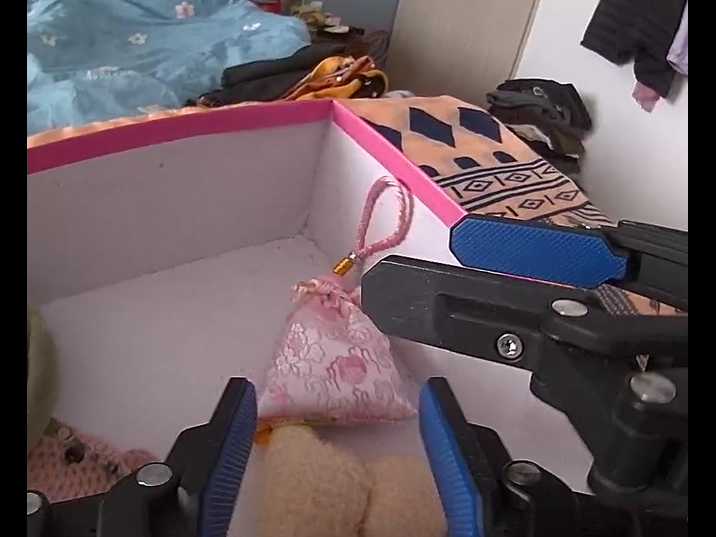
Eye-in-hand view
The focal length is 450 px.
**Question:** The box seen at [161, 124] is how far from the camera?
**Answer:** Around 20.1 cm

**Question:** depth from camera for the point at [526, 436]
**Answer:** Around 18.6 cm

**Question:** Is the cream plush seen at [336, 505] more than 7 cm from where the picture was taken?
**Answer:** Yes

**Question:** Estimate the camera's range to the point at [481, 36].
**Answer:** Around 174.3 cm

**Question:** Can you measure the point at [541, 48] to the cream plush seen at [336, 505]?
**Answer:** Around 180.8 cm

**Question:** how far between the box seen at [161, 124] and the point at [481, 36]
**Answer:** Around 191.7 cm

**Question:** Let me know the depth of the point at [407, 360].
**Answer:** Around 24.9 cm

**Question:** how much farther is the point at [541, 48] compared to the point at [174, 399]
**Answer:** Around 130.7 cm

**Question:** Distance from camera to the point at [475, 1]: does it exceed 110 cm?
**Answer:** Yes

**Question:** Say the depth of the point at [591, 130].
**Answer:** Around 143.1 cm

